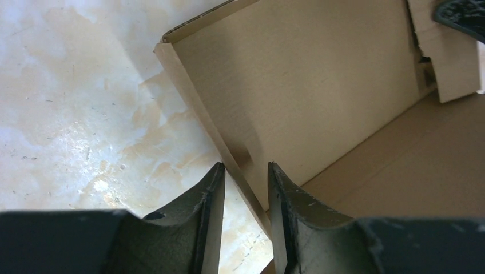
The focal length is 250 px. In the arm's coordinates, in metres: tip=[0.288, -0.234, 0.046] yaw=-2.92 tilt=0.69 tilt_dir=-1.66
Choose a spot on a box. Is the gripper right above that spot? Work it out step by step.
Box: pixel (297, 73)
Spot straight below the gripper: (238, 157)
Offset right in the picture ≈ 0.043 m
Offset up in the picture ≈ 0.057 m
Picture right, in the arm's axes = (cos(yaw), sin(yaw)) = (cos(-2.92), sin(-2.92)) = (-0.976, -0.220)
Picture up, in the arm's axes = (-sin(yaw), cos(yaw)) = (0.220, -0.976)
Move = offset right × picture right + offset up × picture up = 0.043 × (-0.976, -0.220) + 0.057 × (0.220, -0.976) = (-0.029, -0.065) m
Target = tip + move = (0.288, -0.234) + (-0.029, -0.065) = (0.259, -0.299) m
Distance to move = √((-0.029)² + (-0.065)²) = 0.071 m
Lined up (within 0.02 m)? 0.071 ≥ 0.02, so no
